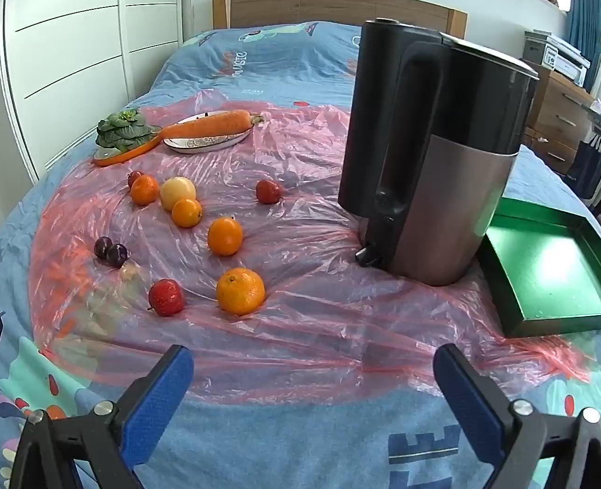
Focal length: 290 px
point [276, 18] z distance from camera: 1350 mm.
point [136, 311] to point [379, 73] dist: 286 mm.
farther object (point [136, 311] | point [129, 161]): Point [129, 161].
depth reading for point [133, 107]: 806 mm.
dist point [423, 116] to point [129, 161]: 507 mm.
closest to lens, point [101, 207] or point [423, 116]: Point [423, 116].
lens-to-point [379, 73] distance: 142 mm.
